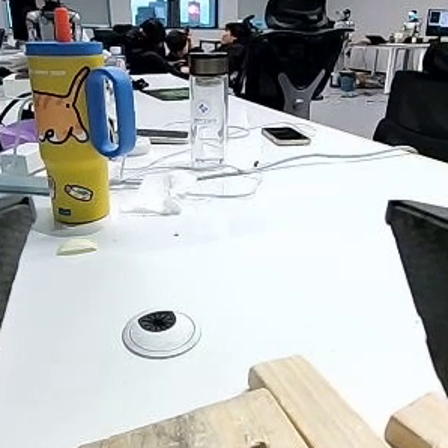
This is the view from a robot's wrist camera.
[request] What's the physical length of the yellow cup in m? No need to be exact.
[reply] 0.21 m
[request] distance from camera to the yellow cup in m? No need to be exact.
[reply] 0.49 m
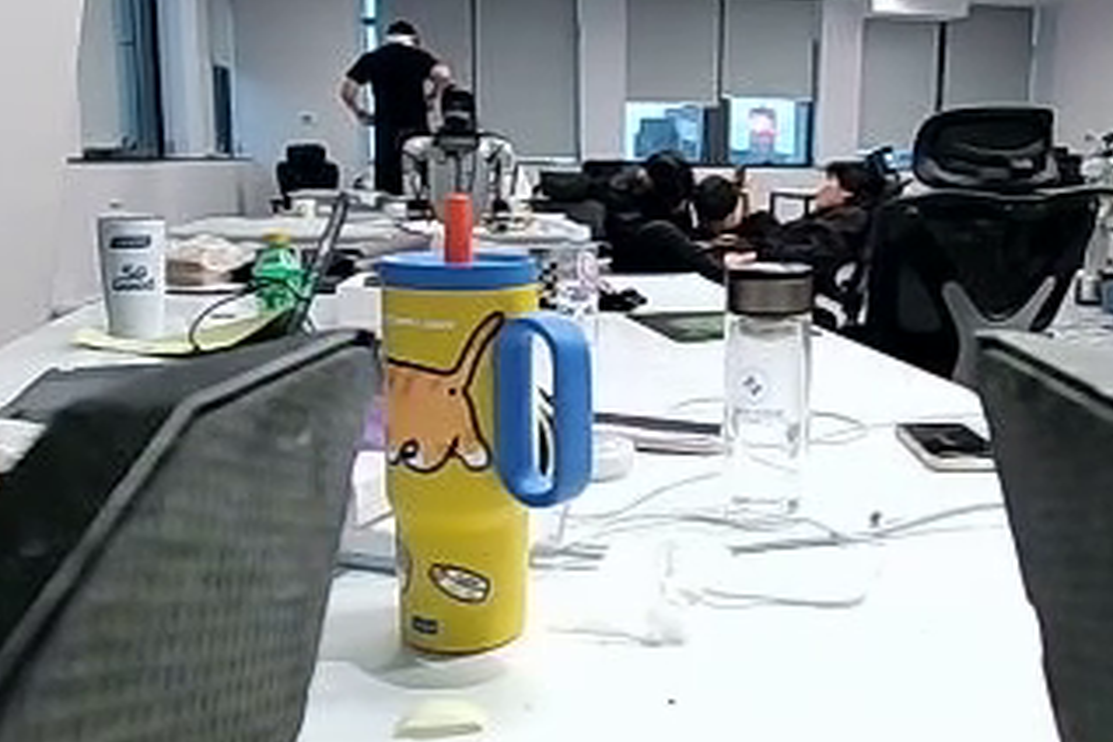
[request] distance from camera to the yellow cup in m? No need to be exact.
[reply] 0.55 m
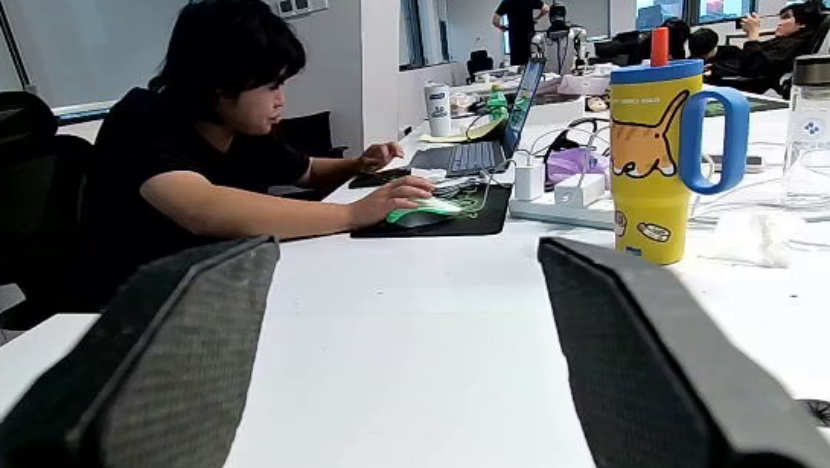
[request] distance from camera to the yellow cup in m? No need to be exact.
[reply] 0.45 m
